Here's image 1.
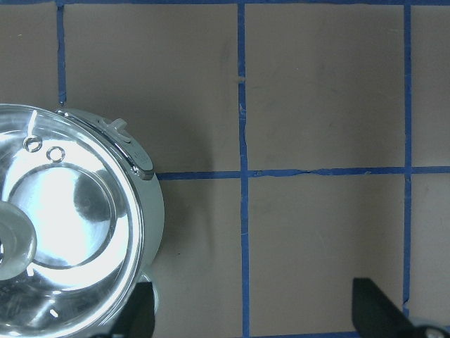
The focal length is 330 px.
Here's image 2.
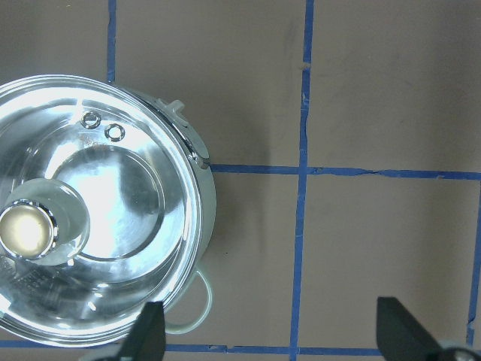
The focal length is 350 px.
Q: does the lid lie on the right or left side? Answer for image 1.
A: left
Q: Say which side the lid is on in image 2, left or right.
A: left
